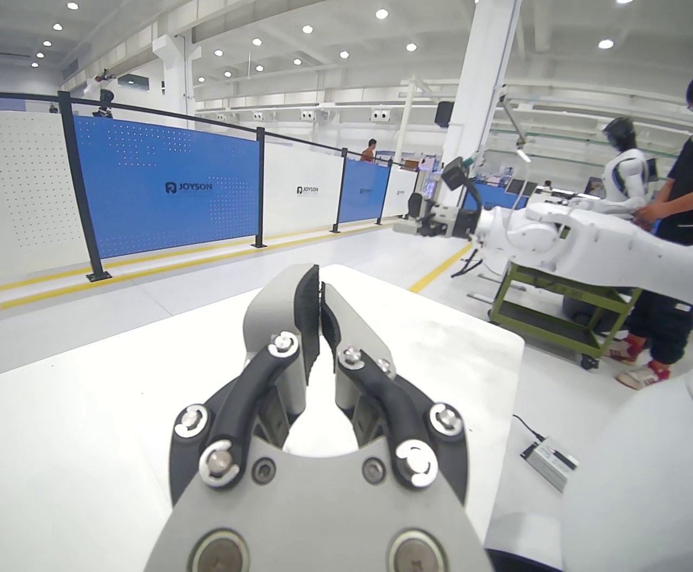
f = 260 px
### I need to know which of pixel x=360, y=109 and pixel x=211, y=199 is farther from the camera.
Pixel x=360, y=109

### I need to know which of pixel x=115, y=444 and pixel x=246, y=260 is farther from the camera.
Pixel x=246, y=260

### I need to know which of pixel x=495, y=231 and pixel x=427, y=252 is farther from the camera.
Pixel x=427, y=252

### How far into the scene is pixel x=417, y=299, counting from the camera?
77 cm

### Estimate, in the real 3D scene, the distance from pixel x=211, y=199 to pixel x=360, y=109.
501 cm

